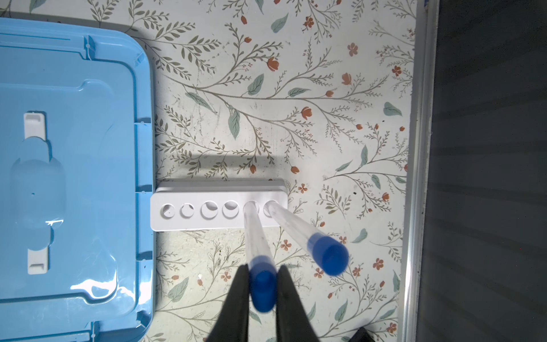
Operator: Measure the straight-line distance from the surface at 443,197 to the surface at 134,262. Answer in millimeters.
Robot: 464 millimetres.
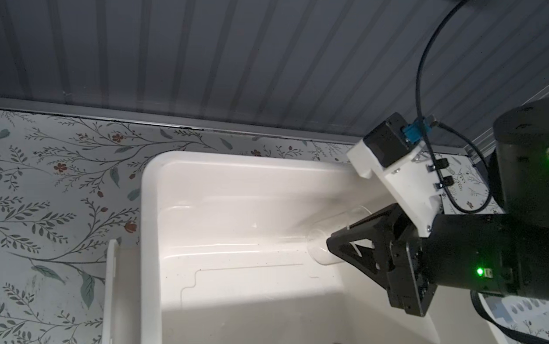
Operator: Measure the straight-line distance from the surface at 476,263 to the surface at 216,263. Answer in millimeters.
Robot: 280 millimetres.
